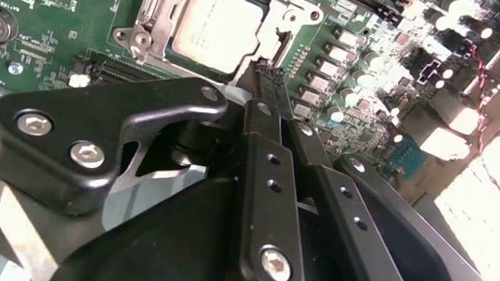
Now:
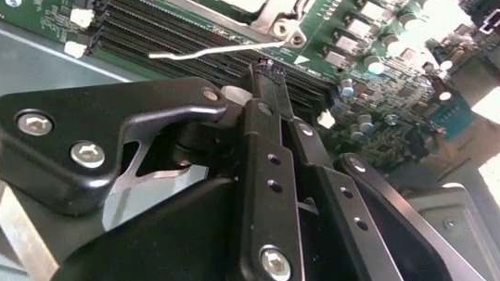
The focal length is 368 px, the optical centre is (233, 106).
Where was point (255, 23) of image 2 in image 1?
[231, 82]
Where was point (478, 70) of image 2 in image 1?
[422, 115]
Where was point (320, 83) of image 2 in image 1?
hidden
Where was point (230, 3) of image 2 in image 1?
[209, 66]
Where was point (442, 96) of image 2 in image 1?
[395, 139]
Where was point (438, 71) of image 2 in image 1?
[390, 118]
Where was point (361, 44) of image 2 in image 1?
[322, 97]
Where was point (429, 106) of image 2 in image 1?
[386, 148]
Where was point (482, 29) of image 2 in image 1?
[419, 80]
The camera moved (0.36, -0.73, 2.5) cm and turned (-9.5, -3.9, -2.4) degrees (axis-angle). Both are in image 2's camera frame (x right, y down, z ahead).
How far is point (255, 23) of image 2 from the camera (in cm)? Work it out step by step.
Match in image 1: (231, 82)
Lens distortion: small
Corrected for the turn = (231, 82) rotated by (9.5, 3.9, 2.4) degrees = (259, 20)
Disparity in x = 259 - 255 = 4 px, too small to triangulate
Depth ≈ 18.5 cm
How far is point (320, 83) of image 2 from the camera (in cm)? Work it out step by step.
Match in image 1: hidden, so can't triangulate
Depth ≈ 21.2 cm
